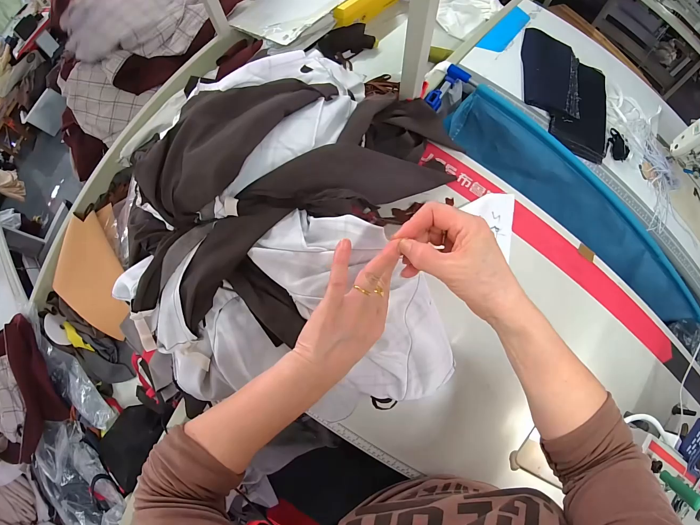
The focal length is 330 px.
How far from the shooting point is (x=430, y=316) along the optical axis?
394 millimetres

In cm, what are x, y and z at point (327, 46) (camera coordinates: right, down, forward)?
(-7.2, -57.8, 73.9)

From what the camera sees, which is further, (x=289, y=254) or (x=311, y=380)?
(x=289, y=254)

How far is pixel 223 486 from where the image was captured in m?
0.234

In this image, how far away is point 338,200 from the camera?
1.348 ft

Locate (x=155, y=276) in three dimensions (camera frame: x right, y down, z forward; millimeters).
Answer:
(-249, 15, 366)

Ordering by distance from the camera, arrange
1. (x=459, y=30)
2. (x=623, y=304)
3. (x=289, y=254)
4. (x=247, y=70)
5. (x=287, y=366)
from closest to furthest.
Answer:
(x=287, y=366)
(x=289, y=254)
(x=247, y=70)
(x=623, y=304)
(x=459, y=30)

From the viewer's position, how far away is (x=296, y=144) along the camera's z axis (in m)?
0.411

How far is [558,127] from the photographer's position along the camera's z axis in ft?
1.827

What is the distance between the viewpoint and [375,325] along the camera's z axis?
0.308 metres

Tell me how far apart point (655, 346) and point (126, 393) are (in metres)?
1.214

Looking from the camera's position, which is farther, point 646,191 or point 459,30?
point 459,30

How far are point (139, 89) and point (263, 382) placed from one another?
100.3 centimetres

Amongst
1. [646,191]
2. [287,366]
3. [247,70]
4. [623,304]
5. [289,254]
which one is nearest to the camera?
[287,366]

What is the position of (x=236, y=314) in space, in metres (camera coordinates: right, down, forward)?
(-0.139, 0.062, 0.383)

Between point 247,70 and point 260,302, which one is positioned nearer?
point 260,302

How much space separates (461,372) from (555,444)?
26.3cm

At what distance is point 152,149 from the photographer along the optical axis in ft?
1.189

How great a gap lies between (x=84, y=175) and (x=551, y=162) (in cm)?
144.7

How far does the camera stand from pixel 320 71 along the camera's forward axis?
0.546m

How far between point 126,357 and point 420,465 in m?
0.687

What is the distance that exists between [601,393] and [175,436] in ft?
1.287

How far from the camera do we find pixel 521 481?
0.423m
